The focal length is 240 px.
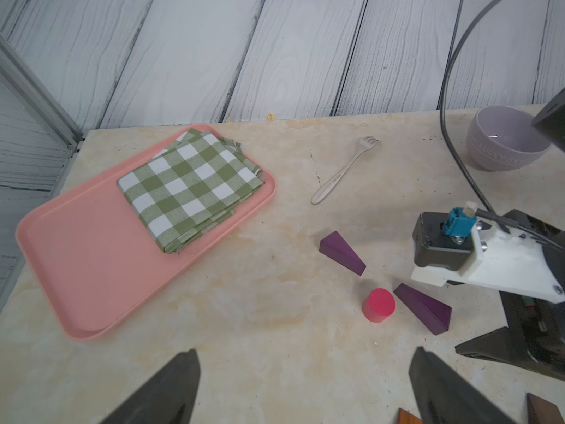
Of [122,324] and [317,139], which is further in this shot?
[317,139]

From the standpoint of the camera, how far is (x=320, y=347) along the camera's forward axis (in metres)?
0.255

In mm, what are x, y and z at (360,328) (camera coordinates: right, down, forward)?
(91, 127, 264)

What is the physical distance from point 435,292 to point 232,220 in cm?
28.3

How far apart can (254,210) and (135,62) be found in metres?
0.314

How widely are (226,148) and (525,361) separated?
0.412 meters

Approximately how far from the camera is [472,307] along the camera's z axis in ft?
0.889

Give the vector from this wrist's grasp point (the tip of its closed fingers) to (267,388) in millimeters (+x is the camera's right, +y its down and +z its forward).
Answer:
(-22, 115, 145)

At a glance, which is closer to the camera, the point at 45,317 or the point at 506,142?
the point at 45,317

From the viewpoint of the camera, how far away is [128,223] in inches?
13.68

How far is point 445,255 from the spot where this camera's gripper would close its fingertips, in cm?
12.2

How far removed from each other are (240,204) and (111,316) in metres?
0.199

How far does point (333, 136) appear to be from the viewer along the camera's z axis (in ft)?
1.482

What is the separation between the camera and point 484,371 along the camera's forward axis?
23.4 centimetres

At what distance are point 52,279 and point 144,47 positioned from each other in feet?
1.136

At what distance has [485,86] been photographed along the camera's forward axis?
486 millimetres

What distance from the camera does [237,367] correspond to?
0.249m

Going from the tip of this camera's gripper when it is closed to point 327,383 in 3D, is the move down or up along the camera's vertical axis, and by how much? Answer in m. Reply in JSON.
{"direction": "down", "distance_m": 0.112}

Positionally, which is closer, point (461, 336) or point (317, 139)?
point (461, 336)

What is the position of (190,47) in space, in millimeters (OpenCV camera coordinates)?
(-150, -252, 416)

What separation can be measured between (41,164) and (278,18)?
0.453 m

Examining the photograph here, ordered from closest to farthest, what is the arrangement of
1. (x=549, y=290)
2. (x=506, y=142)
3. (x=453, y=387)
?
(x=453, y=387) < (x=549, y=290) < (x=506, y=142)

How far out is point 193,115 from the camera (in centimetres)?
47.5

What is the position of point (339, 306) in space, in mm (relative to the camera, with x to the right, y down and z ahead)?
(69, 108, 279)

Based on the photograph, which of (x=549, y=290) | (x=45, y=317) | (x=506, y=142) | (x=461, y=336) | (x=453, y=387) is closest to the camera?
(x=453, y=387)

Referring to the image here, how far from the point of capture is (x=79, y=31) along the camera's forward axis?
0.392 meters

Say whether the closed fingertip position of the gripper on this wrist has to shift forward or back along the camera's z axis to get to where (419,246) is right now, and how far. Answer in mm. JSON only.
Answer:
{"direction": "forward", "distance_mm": 64}
